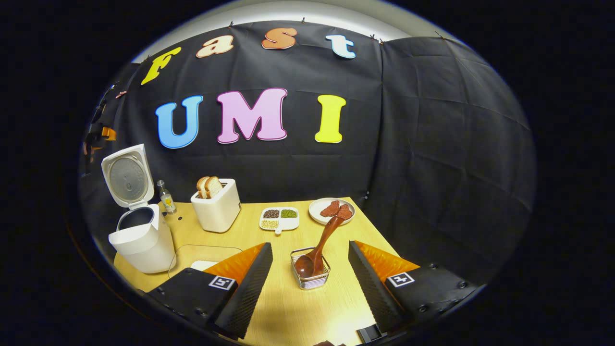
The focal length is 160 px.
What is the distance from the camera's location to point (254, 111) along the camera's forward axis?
65.1 cm

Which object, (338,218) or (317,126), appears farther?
(317,126)

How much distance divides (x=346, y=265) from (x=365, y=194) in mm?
728

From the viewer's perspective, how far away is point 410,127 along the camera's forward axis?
0.685 meters

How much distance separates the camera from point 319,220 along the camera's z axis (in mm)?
551

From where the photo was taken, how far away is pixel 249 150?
712 mm

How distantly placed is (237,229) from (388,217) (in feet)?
2.803

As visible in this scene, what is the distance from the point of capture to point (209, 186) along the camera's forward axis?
450 millimetres

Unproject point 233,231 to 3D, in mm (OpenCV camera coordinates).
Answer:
(-277, 228, 489)

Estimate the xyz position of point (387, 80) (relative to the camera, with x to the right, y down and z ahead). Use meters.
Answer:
(0.525, -0.723, 0.715)

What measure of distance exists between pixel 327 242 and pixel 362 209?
67.4 cm

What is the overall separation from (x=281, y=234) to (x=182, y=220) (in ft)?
1.559

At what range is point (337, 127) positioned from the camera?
78.3 cm

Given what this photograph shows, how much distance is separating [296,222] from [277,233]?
0.096 m

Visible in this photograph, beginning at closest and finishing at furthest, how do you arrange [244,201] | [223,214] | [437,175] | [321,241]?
[321,241]
[223,214]
[437,175]
[244,201]

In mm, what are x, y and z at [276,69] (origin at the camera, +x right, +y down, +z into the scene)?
(-164, -621, 590)

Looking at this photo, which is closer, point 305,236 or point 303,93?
point 305,236

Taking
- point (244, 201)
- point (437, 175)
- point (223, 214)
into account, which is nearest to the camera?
point (223, 214)

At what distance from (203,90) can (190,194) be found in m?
0.654

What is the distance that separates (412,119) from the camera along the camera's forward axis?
2.169 feet

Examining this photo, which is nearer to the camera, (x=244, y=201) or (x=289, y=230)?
(x=289, y=230)

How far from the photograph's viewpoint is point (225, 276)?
2.80 inches

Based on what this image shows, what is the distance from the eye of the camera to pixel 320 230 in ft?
1.705
